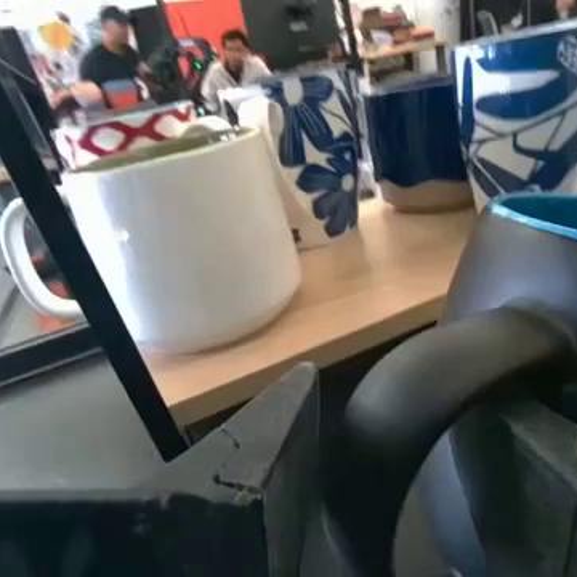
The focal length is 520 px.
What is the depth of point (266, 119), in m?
0.29
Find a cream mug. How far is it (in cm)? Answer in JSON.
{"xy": [173, 201], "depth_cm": 21.4}
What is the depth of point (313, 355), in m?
0.23
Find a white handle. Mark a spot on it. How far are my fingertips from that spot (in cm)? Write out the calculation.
Where the fingertips would meet: pixel (384, 384), depth ≈ 11.0 cm
White handle: pixel (48, 303), depth ≈ 26.6 cm
Ahead = object depth - fingertip depth = 26.6 - 11.0 = 15.6 cm
Right of the fingertips ≈ -15.8 cm
Down from the fingertips ≈ -1.4 cm
Distance = sqrt(ahead^2 + right^2 + down^2) = sqrt(15.6^2 + (-15.8)^2 + (-1.4)^2) = 22.2 cm
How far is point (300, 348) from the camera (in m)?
0.23
